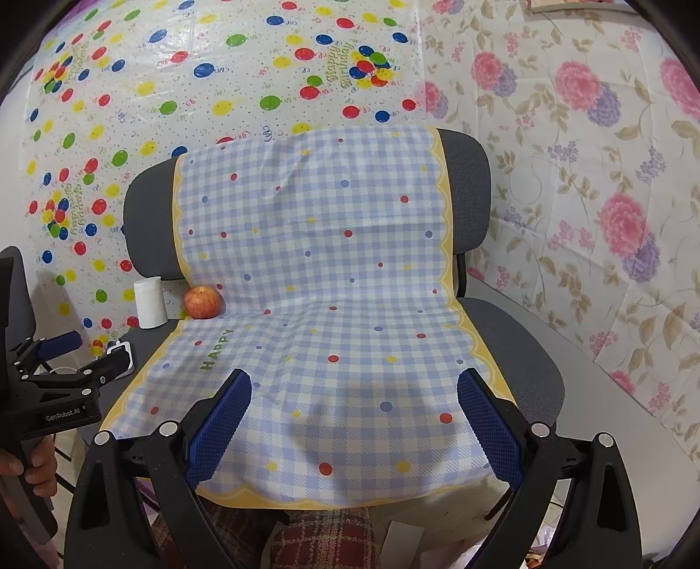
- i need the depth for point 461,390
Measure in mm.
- Its depth is about 113 millimetres.
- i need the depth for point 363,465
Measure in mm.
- Its depth is about 252 millimetres.
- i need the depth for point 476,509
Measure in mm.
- Its depth is about 499 millimetres.
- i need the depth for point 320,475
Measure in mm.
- Its depth is about 250 millimetres.
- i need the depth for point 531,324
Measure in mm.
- Its depth is about 555 millimetres.
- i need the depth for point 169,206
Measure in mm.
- Its depth is about 467 millimetres.
